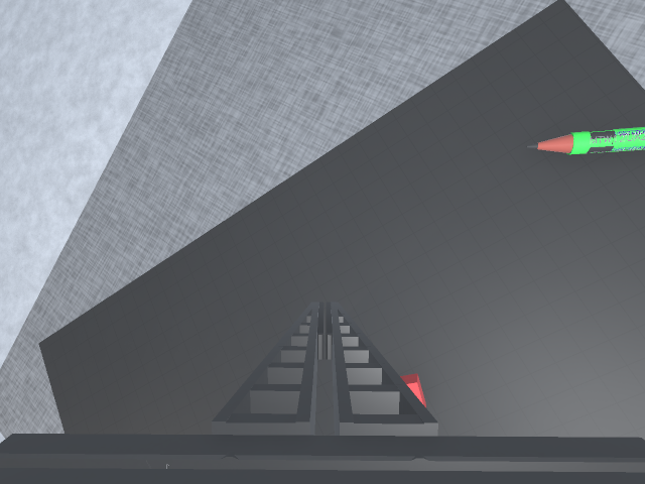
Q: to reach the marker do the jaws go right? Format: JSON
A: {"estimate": true}
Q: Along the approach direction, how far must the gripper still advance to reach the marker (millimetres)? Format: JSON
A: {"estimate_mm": 63}
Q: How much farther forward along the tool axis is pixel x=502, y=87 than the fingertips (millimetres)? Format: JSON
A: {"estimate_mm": 102}
